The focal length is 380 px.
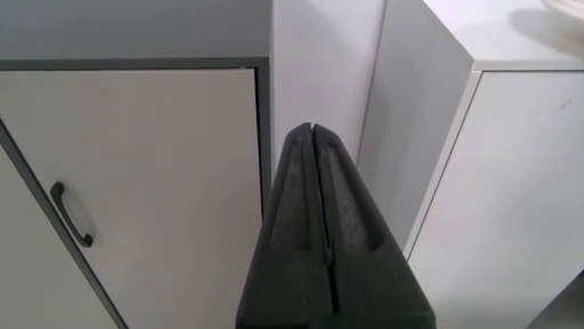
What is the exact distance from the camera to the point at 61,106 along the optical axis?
334 millimetres

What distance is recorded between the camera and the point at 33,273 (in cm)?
51.2

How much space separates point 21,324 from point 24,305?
0.076 meters

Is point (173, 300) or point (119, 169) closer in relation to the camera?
point (119, 169)

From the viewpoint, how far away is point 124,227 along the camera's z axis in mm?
458

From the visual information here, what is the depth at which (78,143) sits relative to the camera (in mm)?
365

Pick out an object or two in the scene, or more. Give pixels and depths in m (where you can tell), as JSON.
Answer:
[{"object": "dark-topped cabinet", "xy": [88, 10]}, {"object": "black handle", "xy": [57, 192], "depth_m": 0.398}]

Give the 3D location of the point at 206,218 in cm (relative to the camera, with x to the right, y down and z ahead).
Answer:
(-10.4, 6.5, 45.5)

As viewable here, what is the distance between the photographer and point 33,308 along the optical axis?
58.3cm

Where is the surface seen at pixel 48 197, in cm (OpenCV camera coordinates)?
(-27.5, 3.8, 41.3)

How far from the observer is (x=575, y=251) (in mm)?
526

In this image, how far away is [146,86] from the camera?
1.070ft

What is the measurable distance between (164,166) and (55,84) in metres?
0.126

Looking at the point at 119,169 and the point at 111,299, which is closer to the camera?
the point at 119,169

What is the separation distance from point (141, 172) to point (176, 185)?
0.040m

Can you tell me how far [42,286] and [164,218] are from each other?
25.1 centimetres

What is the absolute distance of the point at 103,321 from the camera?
2.057 feet
